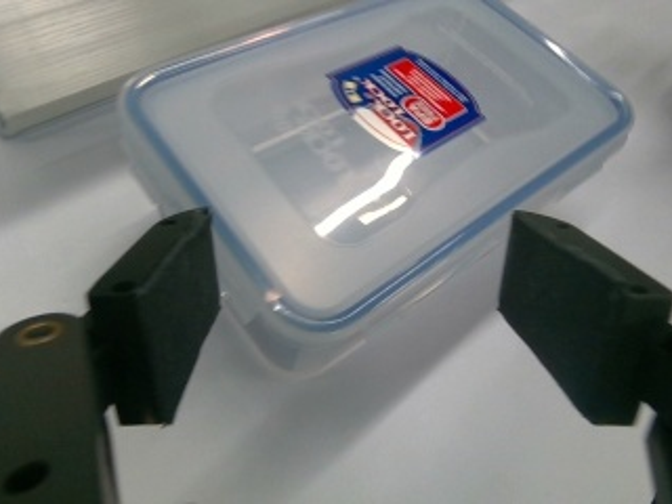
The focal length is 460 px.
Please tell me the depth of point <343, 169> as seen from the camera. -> 6.2 inches.
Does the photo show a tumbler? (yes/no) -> No.
